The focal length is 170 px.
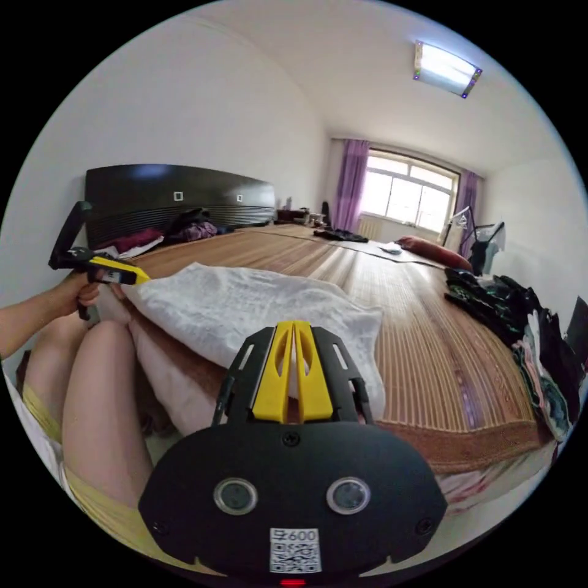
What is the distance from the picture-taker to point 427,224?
3720 mm

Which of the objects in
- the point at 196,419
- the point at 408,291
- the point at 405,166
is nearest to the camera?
the point at 196,419

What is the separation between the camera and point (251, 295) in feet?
1.428

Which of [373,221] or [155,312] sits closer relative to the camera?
[155,312]

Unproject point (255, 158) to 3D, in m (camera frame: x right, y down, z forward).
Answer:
(-0.522, -1.984, 1.885)

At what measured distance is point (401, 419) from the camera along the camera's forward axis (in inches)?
7.04

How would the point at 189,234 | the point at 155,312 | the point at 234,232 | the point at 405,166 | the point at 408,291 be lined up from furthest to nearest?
the point at 405,166 > the point at 234,232 > the point at 189,234 > the point at 408,291 > the point at 155,312

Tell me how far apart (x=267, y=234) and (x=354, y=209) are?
404.2cm

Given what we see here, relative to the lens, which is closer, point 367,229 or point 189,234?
point 189,234

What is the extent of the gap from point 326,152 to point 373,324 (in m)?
5.689

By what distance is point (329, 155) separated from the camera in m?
4.038

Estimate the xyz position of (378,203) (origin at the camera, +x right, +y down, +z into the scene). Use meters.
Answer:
(2.436, -2.817, 4.116)

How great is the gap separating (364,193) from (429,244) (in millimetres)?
3894

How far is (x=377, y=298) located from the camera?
52.2 centimetres

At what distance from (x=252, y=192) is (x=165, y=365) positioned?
241.8 cm

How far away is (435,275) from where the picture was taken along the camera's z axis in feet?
2.558

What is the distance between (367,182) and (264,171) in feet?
11.516

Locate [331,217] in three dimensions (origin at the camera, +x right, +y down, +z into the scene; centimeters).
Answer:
(112.0, -249.3, 467.4)

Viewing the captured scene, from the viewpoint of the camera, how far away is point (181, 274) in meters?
0.516

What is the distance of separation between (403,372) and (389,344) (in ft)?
0.261

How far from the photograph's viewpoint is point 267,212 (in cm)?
244.3

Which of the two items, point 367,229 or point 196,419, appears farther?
point 367,229

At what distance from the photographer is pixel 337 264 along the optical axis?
79.9cm
